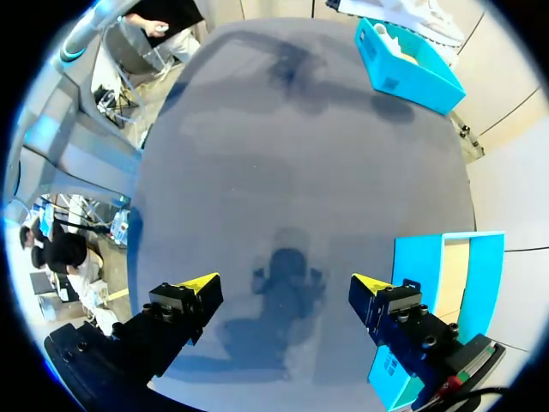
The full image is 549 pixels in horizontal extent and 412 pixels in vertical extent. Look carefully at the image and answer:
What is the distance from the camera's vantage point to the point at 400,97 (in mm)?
381

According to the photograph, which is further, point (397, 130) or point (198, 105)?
point (198, 105)

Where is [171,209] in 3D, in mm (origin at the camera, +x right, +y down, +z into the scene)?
(-257, -5, 346)

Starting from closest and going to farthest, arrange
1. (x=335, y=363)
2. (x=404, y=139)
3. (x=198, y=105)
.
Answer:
1. (x=335, y=363)
2. (x=404, y=139)
3. (x=198, y=105)

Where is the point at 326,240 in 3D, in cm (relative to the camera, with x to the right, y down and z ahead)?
(7.4, 5.5, 32.8)

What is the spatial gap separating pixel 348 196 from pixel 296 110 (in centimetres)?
23.2

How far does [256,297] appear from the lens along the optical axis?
1.031 feet

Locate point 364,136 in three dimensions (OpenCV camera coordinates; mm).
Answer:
(179, -172, 360)

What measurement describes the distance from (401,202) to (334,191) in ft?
0.512

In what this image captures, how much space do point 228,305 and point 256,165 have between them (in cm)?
29.0

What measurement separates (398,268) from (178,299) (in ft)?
1.225

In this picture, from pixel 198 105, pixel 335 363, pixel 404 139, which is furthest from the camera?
pixel 198 105

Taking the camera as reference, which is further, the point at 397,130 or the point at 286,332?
the point at 397,130

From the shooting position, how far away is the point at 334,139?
360 millimetres

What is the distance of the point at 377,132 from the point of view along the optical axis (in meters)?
0.361

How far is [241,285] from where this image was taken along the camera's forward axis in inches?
12.54

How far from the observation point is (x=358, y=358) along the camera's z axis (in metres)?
0.282

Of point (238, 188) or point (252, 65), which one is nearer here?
point (238, 188)

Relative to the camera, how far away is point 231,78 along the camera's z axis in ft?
1.322

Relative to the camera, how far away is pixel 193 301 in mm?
73

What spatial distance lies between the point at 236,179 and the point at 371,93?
1.393 ft

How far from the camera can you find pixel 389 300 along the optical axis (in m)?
0.066

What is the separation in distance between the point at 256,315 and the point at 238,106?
0.470 m
